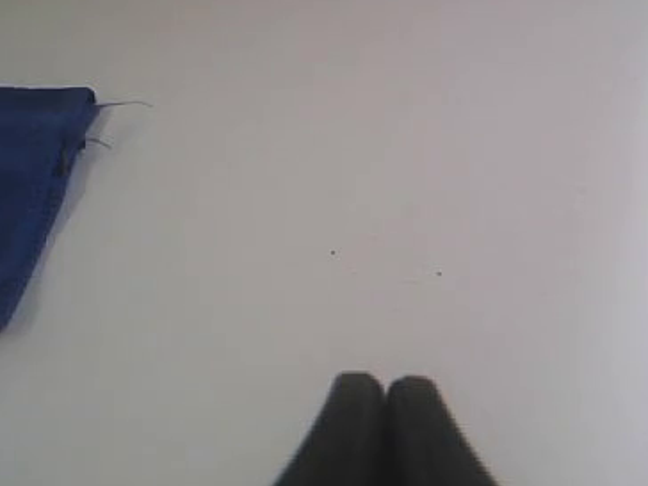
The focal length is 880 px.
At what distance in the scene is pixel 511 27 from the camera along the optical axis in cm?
55.8

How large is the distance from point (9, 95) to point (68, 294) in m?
0.163

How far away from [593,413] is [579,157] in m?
0.169

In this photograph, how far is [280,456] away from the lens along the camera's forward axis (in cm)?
30.5

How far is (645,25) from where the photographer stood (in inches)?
21.97

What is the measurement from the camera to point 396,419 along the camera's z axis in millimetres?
103

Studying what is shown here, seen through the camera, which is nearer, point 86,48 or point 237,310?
point 237,310

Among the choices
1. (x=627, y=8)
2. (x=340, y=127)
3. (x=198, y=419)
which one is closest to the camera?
(x=198, y=419)

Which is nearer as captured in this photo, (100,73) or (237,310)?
(237,310)

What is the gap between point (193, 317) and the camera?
35.8cm

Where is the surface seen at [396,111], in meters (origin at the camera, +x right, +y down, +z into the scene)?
(0.040, -0.073, 0.481)

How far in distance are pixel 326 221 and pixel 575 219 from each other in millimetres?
116

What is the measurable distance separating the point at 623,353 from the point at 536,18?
0.301 meters

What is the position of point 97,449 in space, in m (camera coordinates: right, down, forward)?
(-0.077, 0.070, 0.311)

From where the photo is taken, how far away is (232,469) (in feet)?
0.991

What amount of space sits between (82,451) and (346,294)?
0.118m

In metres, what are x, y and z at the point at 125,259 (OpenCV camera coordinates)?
(-0.086, 0.007, 0.389)

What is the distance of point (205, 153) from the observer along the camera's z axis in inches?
17.72

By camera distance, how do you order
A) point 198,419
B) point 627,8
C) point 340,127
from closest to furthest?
point 198,419
point 340,127
point 627,8

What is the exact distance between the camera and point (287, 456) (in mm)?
305

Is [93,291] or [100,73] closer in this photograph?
[93,291]

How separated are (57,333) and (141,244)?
0.059 m

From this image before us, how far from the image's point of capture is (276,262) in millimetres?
384
